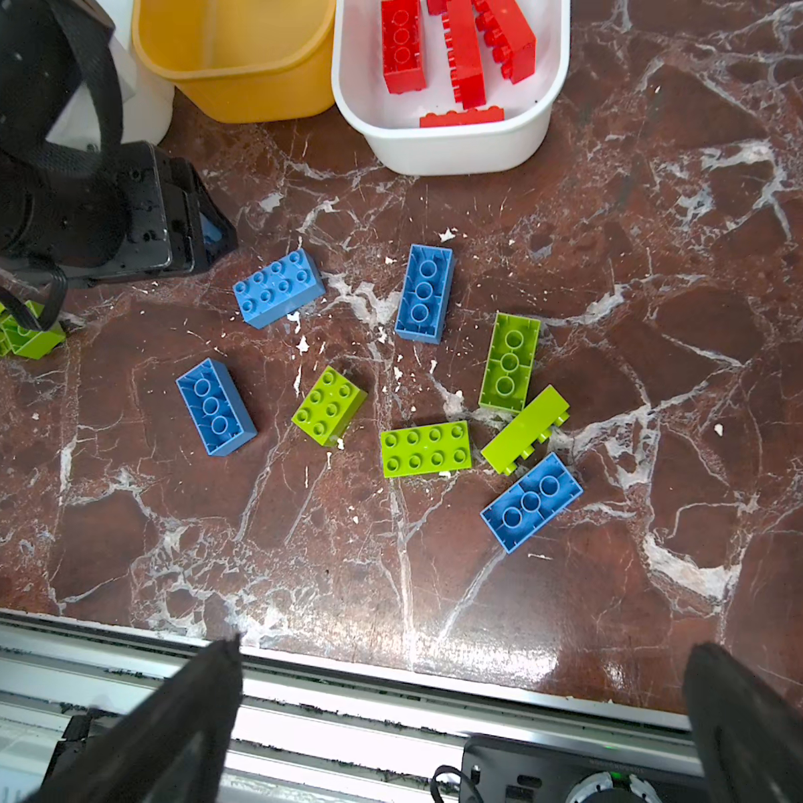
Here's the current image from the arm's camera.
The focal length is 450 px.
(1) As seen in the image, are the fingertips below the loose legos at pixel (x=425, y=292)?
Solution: yes
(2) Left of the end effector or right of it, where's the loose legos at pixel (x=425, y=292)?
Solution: left
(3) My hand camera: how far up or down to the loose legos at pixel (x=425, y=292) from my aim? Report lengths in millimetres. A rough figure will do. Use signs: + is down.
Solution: -4
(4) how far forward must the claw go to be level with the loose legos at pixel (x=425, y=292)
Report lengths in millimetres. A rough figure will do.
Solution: 281
